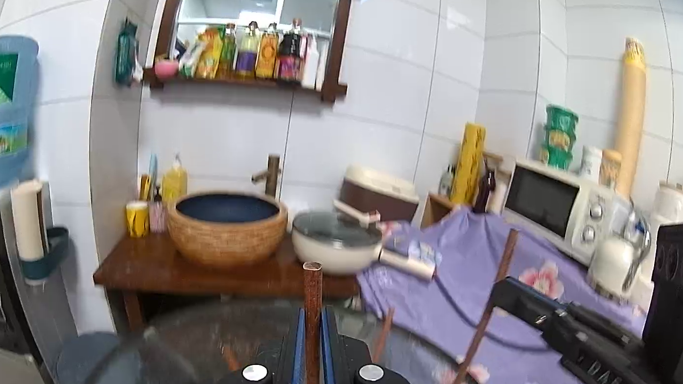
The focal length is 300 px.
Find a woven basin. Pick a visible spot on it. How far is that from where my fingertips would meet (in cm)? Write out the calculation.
Where the fingertips would meet: at (313, 315), depth ~ 13.1 cm
Woven basin: at (227, 226), depth ~ 75.7 cm
Ahead = object depth - fingertip depth = 75.7 - 13.1 = 62.6 cm
Right of the fingertips ~ -22.5 cm
Down from the fingertips ~ -6.3 cm
Distance = sqrt(ahead**2 + right**2 + down**2) = sqrt(62.6**2 + (-22.5)**2 + (-6.3)**2) = 66.8 cm
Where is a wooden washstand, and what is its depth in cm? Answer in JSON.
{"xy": [153, 269], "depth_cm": 77.1}
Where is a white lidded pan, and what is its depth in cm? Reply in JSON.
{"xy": [337, 241], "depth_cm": 83.6}
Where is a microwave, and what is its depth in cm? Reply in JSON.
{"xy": [554, 202], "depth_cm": 76.6}
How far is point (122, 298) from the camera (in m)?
0.85
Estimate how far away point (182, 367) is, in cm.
48.1
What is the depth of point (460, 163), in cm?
116.4
